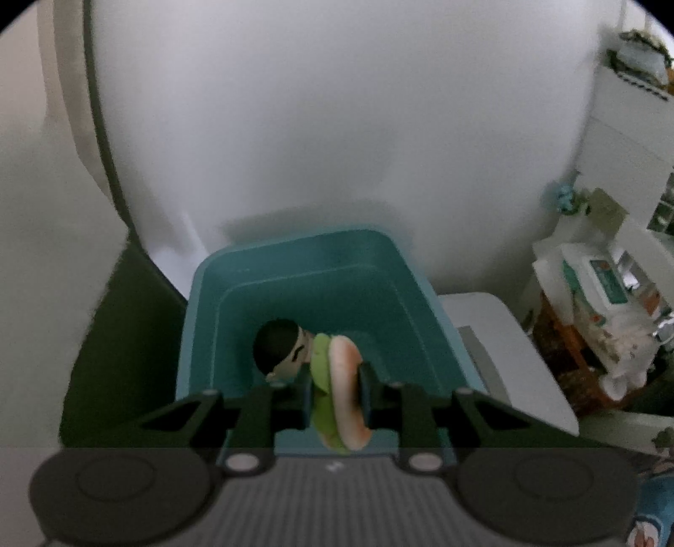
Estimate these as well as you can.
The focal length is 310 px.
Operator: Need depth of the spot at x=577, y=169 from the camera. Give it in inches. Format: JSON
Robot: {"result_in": 13.0}
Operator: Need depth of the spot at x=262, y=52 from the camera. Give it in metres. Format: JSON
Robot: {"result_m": 0.225}
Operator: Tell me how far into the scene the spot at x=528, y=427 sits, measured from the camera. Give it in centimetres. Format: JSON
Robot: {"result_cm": 6.8}
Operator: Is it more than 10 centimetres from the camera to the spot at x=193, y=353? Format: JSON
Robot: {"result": true}
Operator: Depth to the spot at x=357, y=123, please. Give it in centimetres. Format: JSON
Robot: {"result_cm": 29.3}
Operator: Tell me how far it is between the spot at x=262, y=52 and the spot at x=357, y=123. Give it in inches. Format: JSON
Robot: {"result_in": 5.0}
